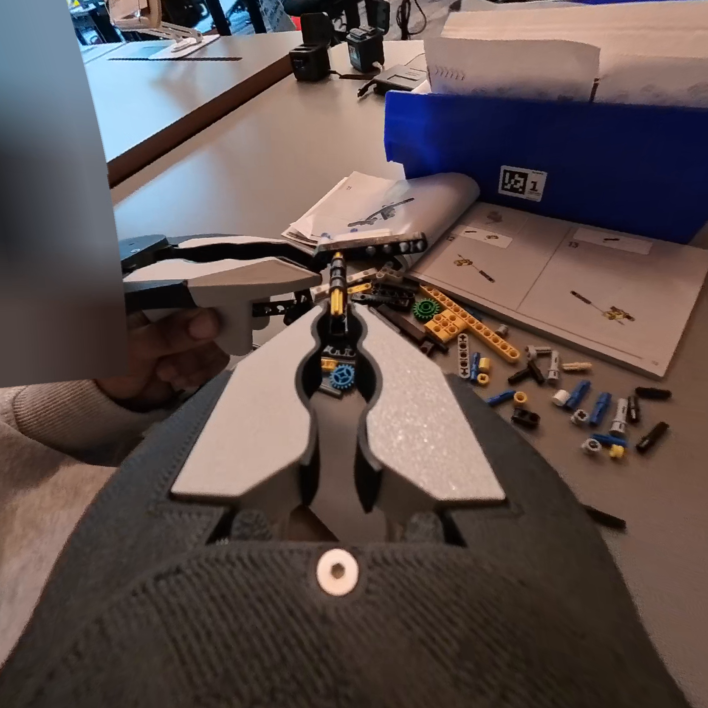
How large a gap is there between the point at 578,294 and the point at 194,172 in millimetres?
582

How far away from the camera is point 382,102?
21.22 inches

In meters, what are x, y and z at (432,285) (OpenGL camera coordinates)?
(0.067, 0.059, -0.295)

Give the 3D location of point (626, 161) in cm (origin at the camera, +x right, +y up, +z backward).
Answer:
(19.7, 14.0, -25.0)

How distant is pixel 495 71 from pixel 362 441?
312mm

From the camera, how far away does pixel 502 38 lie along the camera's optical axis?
256mm

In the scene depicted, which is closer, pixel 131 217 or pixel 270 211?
pixel 270 211

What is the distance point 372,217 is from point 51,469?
336 mm

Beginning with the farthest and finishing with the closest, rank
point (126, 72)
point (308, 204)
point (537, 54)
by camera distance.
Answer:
point (126, 72) → point (308, 204) → point (537, 54)

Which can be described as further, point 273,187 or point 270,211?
point 273,187

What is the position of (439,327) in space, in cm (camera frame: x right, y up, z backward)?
(6.8, 2.2, -27.4)

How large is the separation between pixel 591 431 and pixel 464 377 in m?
0.08

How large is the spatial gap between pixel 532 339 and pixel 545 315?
21 mm

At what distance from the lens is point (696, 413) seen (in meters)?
0.21

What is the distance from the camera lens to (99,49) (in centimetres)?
143.2

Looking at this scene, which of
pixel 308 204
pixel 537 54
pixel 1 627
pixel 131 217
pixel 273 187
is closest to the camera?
pixel 1 627

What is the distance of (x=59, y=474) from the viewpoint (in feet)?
0.71

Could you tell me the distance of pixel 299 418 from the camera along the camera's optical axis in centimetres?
8.1

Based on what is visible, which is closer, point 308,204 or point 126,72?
point 308,204

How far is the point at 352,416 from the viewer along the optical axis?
10.05 inches

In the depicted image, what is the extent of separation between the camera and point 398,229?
0.31 m

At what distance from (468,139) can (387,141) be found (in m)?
0.10

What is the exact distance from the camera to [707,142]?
0.21 metres
